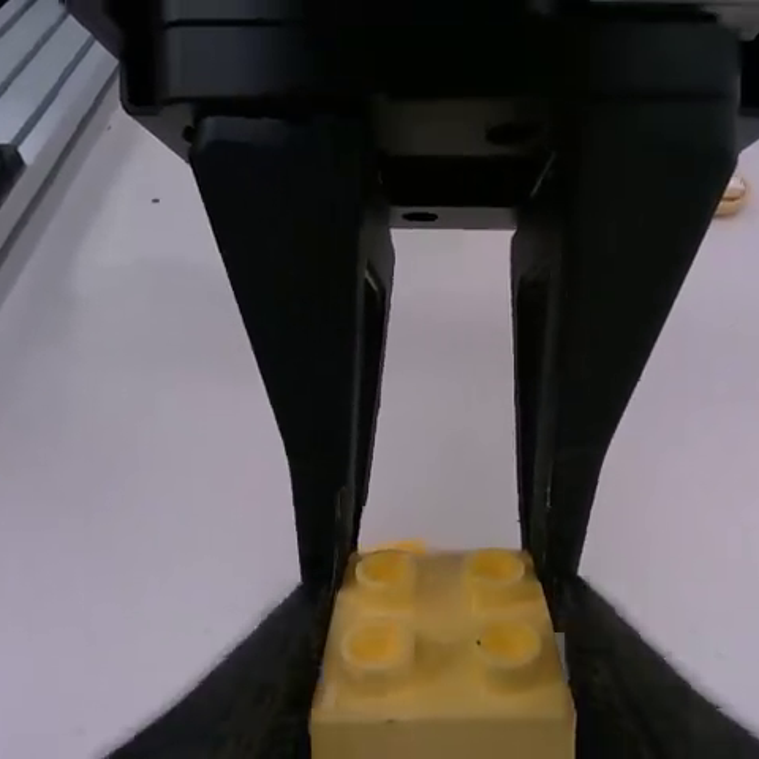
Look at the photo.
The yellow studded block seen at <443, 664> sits 3.1 inches from the camera.
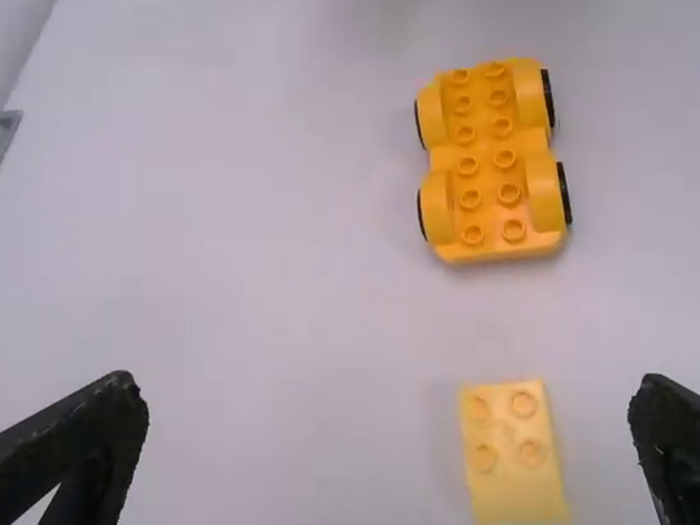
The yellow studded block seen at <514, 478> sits 6.7 inches from the camera.
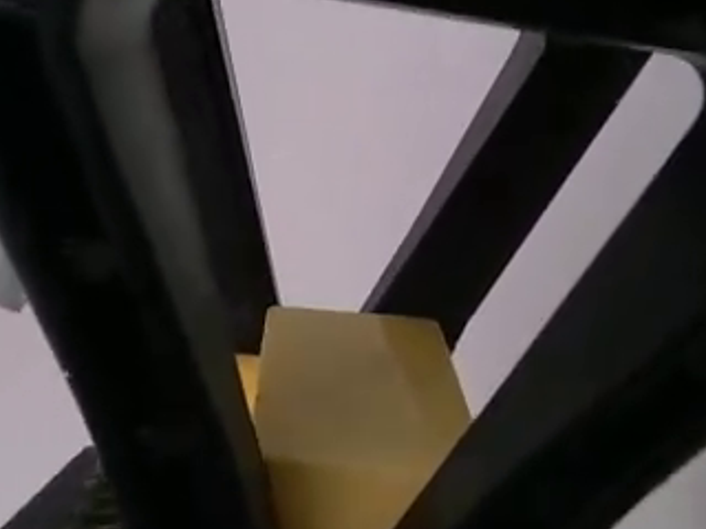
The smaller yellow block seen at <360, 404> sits 3.0 inches from the camera.
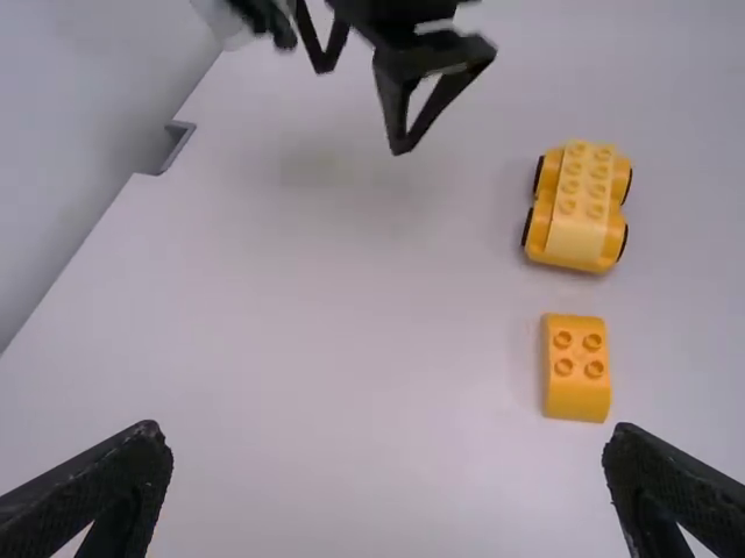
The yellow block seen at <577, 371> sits 9.7 inches from the camera.
